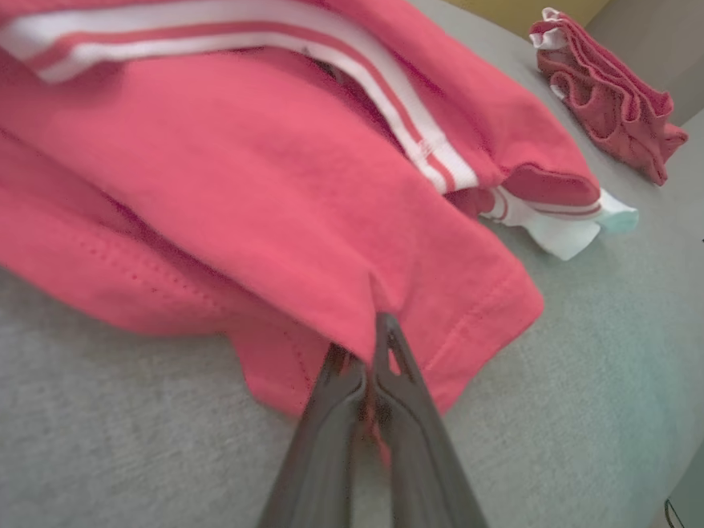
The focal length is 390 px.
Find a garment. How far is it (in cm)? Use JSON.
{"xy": [615, 103], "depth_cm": 32.9}
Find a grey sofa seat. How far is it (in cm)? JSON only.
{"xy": [70, 440], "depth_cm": 8.3}
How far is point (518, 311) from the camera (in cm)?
13.4
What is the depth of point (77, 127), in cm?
8.5
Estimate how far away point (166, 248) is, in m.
0.09
